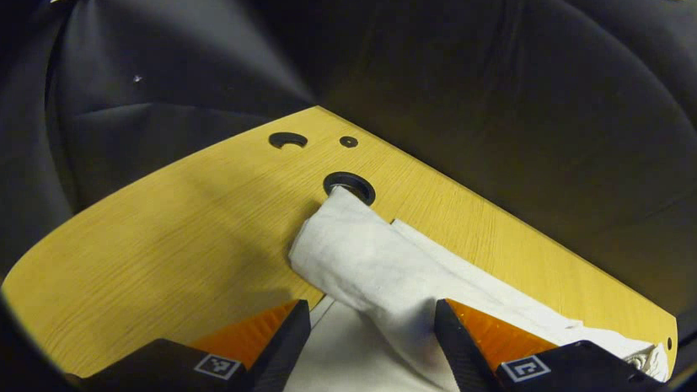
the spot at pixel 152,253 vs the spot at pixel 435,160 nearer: the spot at pixel 152,253
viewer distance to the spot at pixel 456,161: 0.32 meters
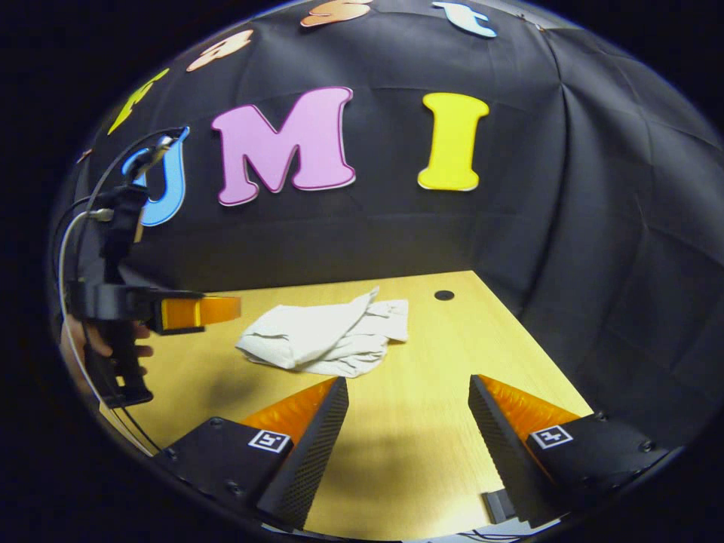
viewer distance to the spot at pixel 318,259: 0.69 meters
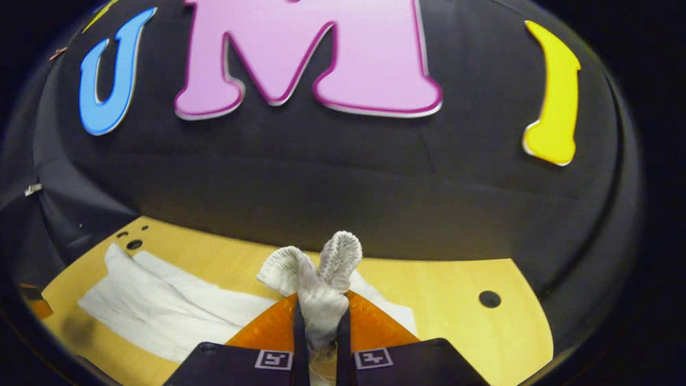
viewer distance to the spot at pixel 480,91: 0.22 meters
